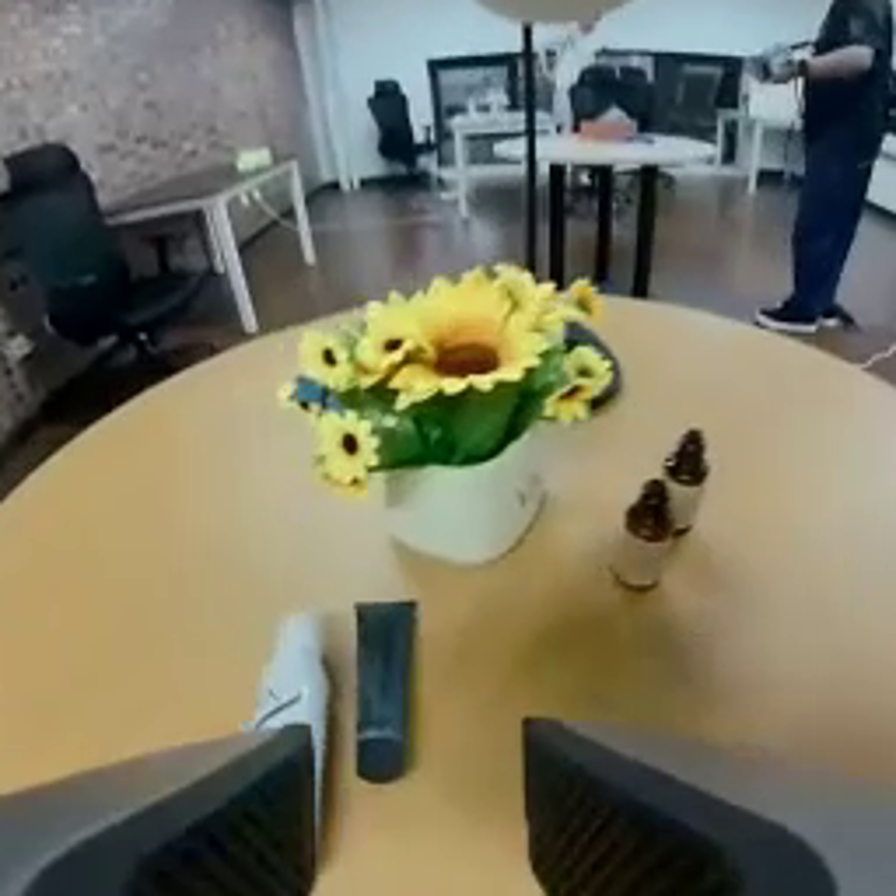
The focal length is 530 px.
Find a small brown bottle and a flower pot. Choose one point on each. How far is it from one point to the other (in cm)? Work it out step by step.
Small brown bottle: pixel (649, 533), depth ≈ 29.5 cm
Flower pot: pixel (460, 516), depth ≈ 33.9 cm
Gap in the image plane ≈ 10.9 cm
Depth gap = 33.9 − 29.5 = 4.4 cm
Straight-line distance = √(gap in the image plane² + depth gap²) = √(10.9² + 4.4²) = 11.8 cm
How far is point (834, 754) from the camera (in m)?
0.221
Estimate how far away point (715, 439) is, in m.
0.439
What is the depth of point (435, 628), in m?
0.323
